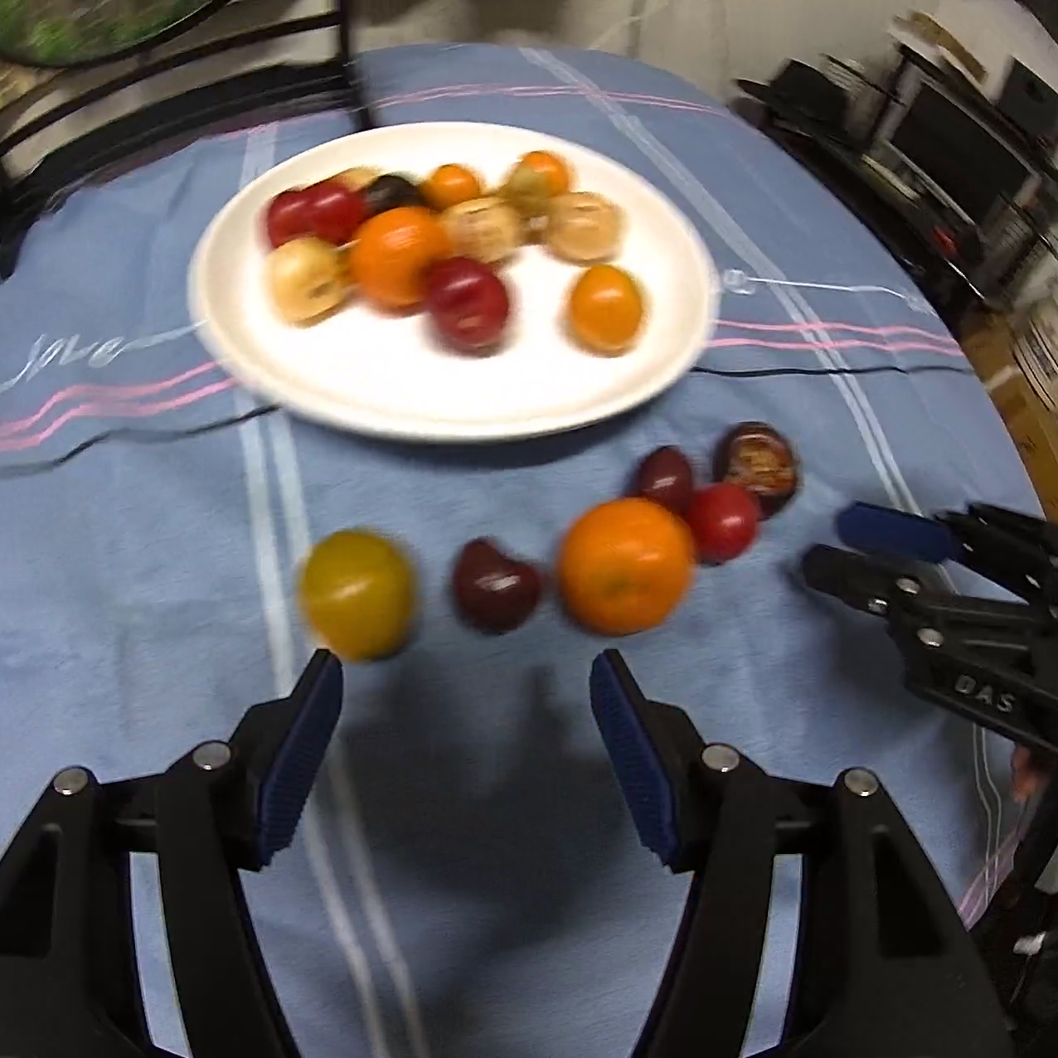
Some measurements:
If you rotated this photo by 180 degrees, would the dark red fruit seen at <466, 297> be the lower of the two, compared with the yellow fruit seen at <356, 585>?
yes
If the goal is to get the white plate seen at <370, 372> nearer the photo's vertical midline, should I tap its right or left side?
left
Tap the dark red fruit seen at <466, 297> on its side farthest from the orange fruit seen at <628, 555>. Does it scoot right or left as the camera sees it?
right
A crop window is centered on the dark red fruit seen at <466, 297>. To re-center it on the orange fruit seen at <628, 555>, which way should it slide, right or left?
right
If you read the photo like a line of English text, does the yellow fruit seen at <356, 585> come after or before the middle?
before
Sliding a ruler held flat across the picture from its bottom edge upward, which of the dark red fruit seen at <466, 297> or the orange fruit seen at <628, 555> does the ruler reach first?
the orange fruit
